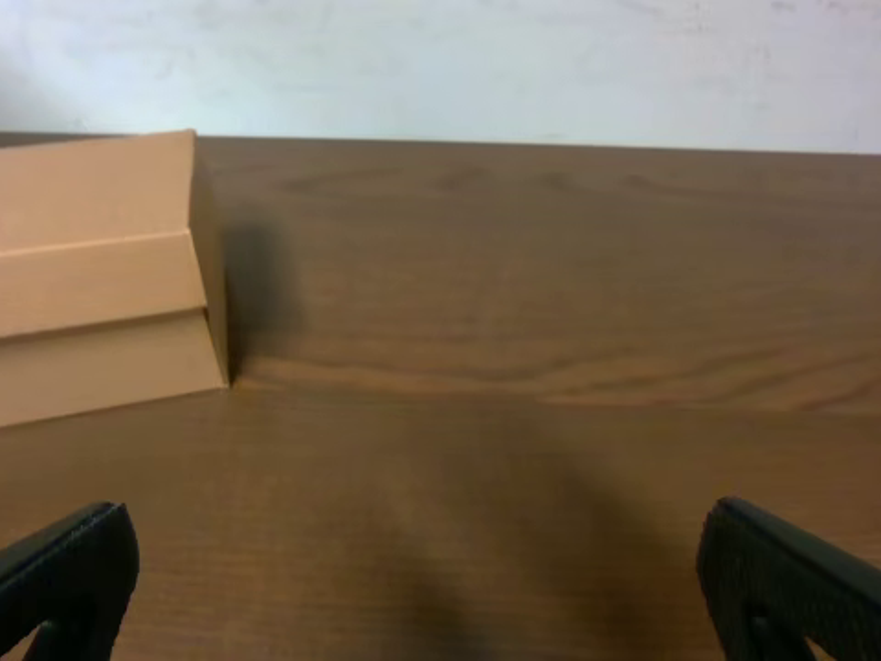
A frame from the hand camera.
Could you estimate how far the box near column 28, row 305 is from the fingertips of the gripper?
Options: 122 millimeters | 248 millimeters
248 millimeters
